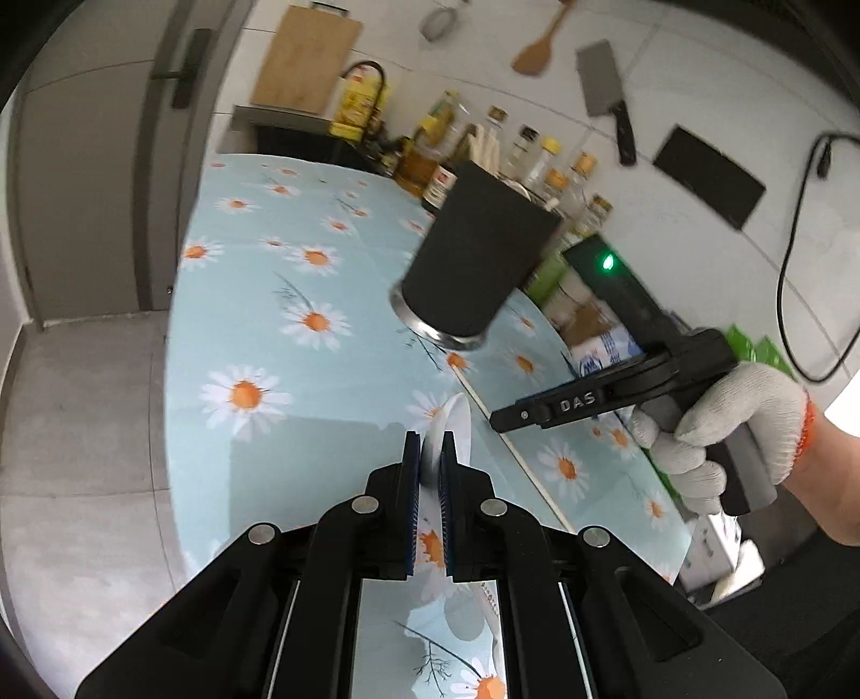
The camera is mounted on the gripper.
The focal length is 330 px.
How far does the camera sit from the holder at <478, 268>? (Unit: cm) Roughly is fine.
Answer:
28 cm
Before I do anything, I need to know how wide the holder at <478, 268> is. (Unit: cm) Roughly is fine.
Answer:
10 cm
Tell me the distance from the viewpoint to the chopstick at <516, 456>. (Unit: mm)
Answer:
268 mm
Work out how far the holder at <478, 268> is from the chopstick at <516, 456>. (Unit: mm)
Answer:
165 mm
